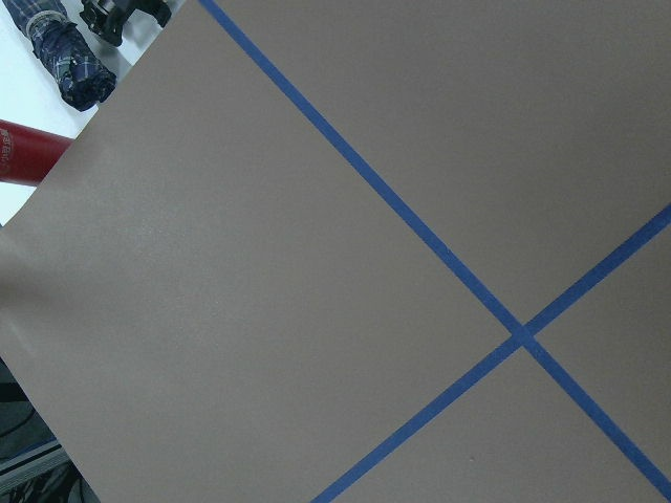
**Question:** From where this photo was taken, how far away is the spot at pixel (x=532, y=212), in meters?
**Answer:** In this image, the depth of the spot at pixel (x=532, y=212) is roughly 0.355 m.

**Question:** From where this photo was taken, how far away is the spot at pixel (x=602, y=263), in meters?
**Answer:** In this image, the depth of the spot at pixel (x=602, y=263) is roughly 0.342 m.

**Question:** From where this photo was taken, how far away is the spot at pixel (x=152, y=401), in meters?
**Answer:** In this image, the depth of the spot at pixel (x=152, y=401) is roughly 0.447 m.

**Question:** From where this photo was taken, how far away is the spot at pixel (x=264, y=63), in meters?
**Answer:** In this image, the depth of the spot at pixel (x=264, y=63) is roughly 0.412 m.

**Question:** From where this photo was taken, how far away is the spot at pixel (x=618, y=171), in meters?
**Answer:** In this image, the depth of the spot at pixel (x=618, y=171) is roughly 0.339 m.

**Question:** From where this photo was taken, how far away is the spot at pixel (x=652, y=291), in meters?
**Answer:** In this image, the depth of the spot at pixel (x=652, y=291) is roughly 0.333 m.

